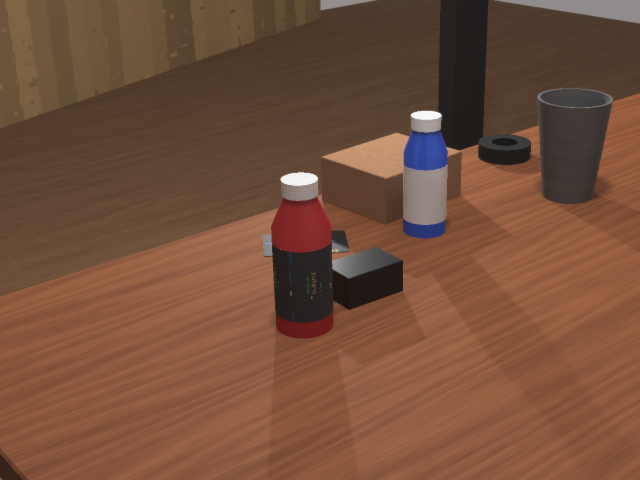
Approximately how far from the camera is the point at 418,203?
0.991m

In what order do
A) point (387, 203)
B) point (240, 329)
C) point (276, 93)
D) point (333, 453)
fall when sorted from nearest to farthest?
point (333, 453)
point (240, 329)
point (387, 203)
point (276, 93)

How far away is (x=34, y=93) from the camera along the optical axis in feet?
14.413

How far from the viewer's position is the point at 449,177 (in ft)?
3.575

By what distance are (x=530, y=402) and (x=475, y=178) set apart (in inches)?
18.85

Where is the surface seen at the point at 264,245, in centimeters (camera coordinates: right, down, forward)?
(-5.6, 0.6, 99.7)

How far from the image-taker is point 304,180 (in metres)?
0.786

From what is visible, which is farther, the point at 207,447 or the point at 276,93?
the point at 276,93

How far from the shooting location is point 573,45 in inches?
213.15

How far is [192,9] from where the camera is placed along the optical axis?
5.211 metres

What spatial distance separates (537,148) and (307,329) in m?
0.559

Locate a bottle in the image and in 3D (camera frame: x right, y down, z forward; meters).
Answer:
(302, 260), at (-0.014, 0.017, 0.792)

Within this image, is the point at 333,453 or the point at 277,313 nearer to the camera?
the point at 333,453

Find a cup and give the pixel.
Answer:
(571, 142)

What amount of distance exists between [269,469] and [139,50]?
176.75 inches

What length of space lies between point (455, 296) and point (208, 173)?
2841 mm

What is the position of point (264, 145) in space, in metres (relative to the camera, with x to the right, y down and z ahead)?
(-0.223, -0.380, 3.945)

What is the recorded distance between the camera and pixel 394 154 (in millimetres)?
1087

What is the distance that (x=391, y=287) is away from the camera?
0.886m
